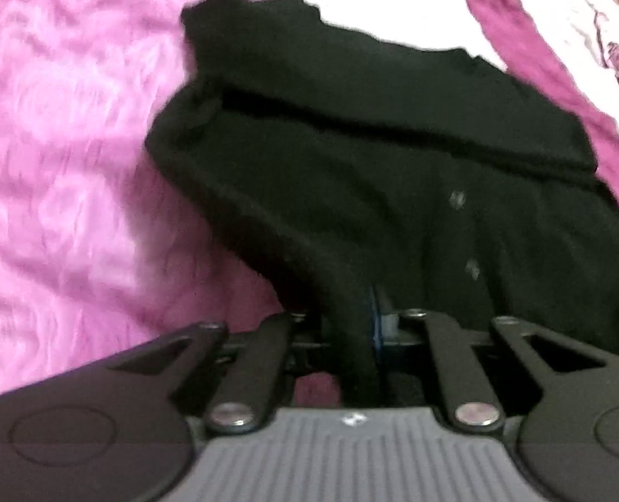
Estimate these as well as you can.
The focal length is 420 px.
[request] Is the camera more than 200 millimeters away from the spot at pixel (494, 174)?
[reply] yes
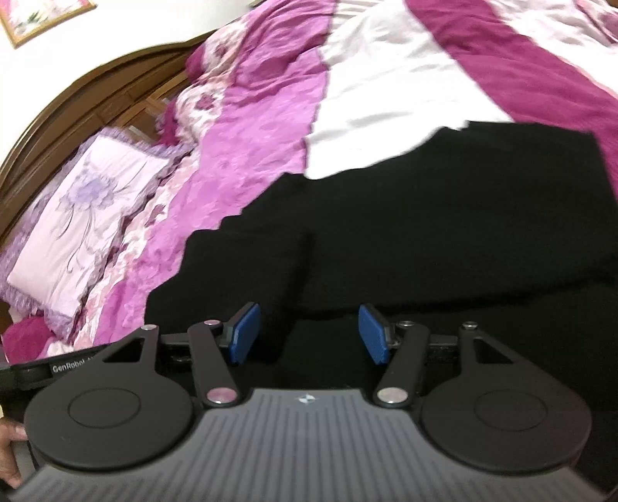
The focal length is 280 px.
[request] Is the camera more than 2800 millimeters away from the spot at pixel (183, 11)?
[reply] no
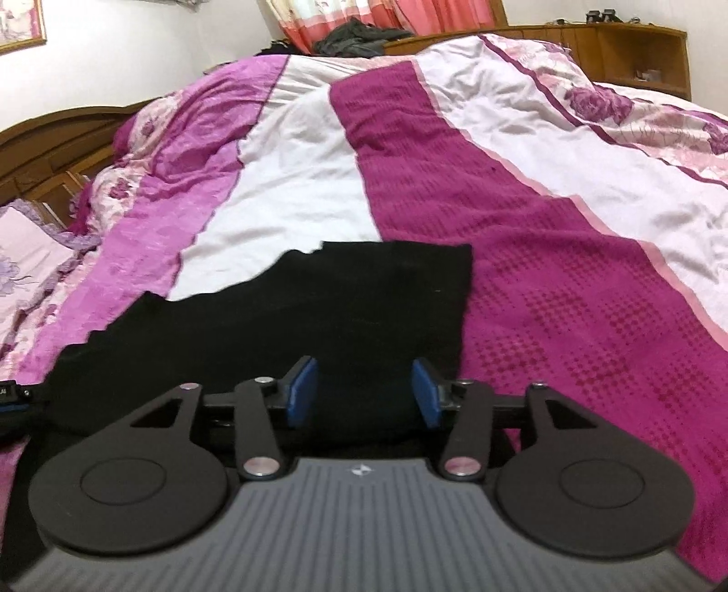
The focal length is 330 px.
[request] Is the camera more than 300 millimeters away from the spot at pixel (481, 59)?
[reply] yes
